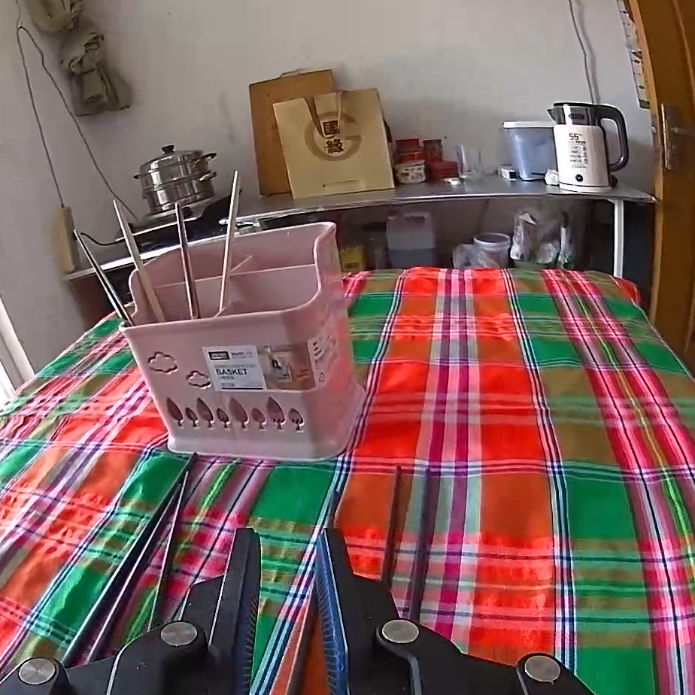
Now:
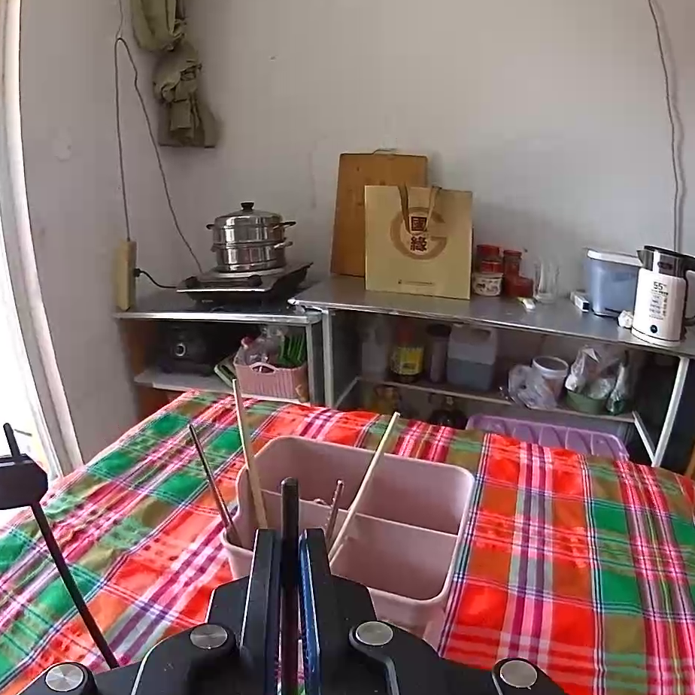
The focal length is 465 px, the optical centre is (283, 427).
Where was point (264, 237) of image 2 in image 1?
[188, 172]
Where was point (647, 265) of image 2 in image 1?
[560, 121]
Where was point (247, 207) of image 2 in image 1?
[168, 150]
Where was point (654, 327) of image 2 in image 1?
[579, 176]
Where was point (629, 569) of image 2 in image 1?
[562, 336]
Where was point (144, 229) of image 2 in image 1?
[76, 194]
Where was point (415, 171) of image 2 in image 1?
[324, 86]
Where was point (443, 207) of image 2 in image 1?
[352, 108]
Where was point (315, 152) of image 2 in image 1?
[227, 92]
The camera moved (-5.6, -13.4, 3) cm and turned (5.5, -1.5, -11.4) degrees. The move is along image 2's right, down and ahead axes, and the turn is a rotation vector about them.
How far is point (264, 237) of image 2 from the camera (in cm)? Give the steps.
Match in image 1: (188, 172)
Lens distortion: too large to triangulate
Estimated depth: about 136.2 cm
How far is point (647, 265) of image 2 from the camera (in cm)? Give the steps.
Match in image 1: (560, 121)
Lens distortion: too large to triangulate
Estimated depth: about 83.2 cm
